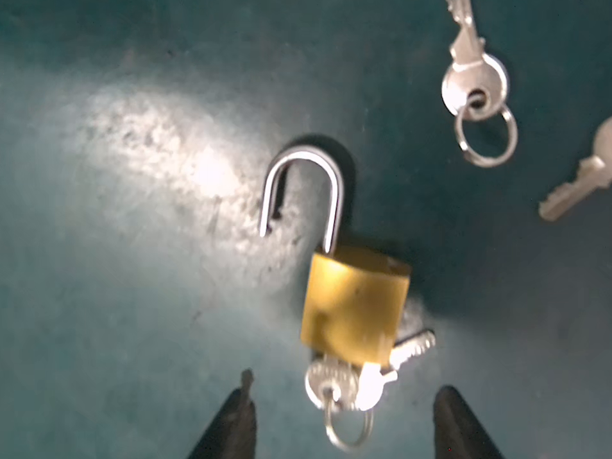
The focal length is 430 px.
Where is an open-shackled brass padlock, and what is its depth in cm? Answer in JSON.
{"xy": [358, 280], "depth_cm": 10.3}
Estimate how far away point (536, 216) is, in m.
0.105
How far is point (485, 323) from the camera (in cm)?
11.4
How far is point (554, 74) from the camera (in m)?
0.097
